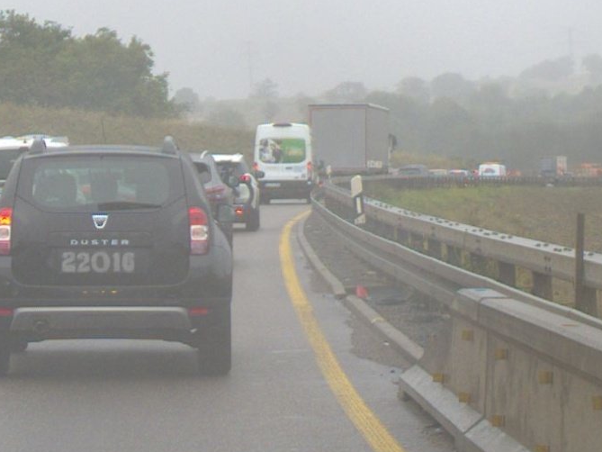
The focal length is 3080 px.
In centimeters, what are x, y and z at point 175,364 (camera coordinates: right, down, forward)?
(-84, 91, 2049)

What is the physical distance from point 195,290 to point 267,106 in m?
3.74

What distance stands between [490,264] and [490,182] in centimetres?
44

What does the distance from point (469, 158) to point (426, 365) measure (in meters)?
1.15

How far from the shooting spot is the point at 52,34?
801 inches

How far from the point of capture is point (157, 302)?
2043 centimetres

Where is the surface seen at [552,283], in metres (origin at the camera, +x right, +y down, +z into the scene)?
(1.37, 0.31, 16.95)

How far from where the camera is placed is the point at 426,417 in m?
17.0

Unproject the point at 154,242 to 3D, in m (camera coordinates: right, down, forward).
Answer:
(-0.98, 0.11, 20.53)

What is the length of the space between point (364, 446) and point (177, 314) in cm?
367

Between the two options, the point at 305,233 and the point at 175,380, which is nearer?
the point at 305,233

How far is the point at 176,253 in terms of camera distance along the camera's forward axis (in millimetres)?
20581

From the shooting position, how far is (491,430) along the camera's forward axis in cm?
1680

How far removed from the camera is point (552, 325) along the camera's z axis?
1696 cm

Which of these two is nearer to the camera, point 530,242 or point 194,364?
point 530,242

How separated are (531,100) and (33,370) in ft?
16.7

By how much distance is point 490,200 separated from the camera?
17032mm

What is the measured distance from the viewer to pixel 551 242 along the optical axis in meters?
17.0

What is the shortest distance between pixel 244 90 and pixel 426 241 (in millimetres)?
1301

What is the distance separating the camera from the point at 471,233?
55.6 ft

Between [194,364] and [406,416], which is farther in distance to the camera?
[194,364]
